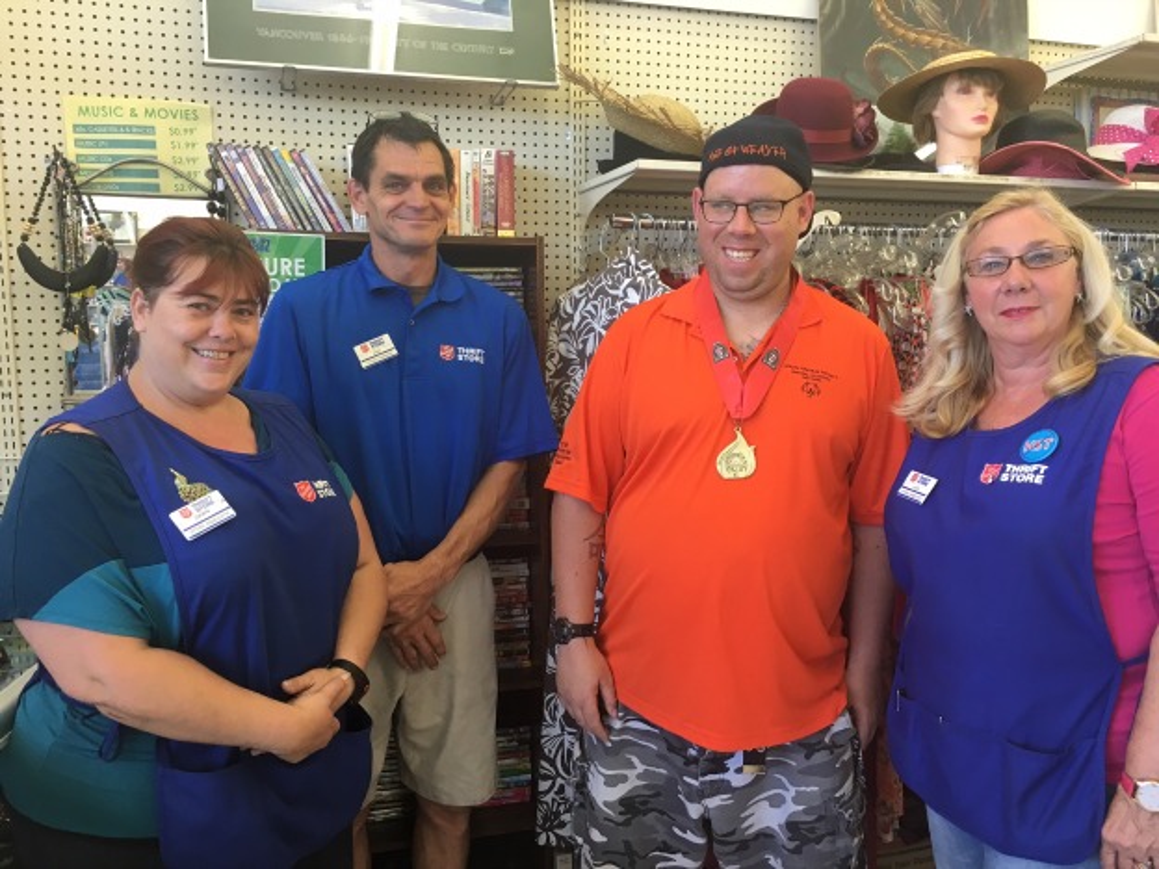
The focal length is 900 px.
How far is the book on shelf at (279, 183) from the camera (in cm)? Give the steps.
Endpoints: (264, 145), (291, 230)
Actual size: about 25.1 cm
Size in pixels = sqrt((291 - 264)^2 + (230 - 145)^2) = 89 px
Distance from the camera = focal length * actual size / size in pixels = 900 * 25.1 / 89 = 253.8 cm
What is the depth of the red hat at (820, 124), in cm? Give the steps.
Endpoints: (784, 85), (870, 157)
Actual size: about 32.7 cm
Size in pixels = sqrt((870 - 784)^2 + (157 - 85)^2) = 112 px
Distance from the camera = focal length * actual size / size in pixels = 900 * 32.7 / 112 = 262.8 cm
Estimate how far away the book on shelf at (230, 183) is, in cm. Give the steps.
Endpoints: (215, 143), (246, 229)
Actual size: about 25.4 cm
Size in pixels = sqrt((246 - 215)^2 + (229 - 143)^2) = 91 px
Distance from the camera = focal length * actual size / size in pixels = 900 * 25.4 / 91 = 251.2 cm
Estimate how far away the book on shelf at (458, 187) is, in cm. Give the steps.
Endpoints: (455, 147), (454, 236)
Actual size: about 26.3 cm
Size in pixels = sqrt((455 - 454)^2 + (236 - 147)^2) = 89 px
Distance from the camera = focal length * actual size / size in pixels = 900 * 26.3 / 89 = 266.0 cm
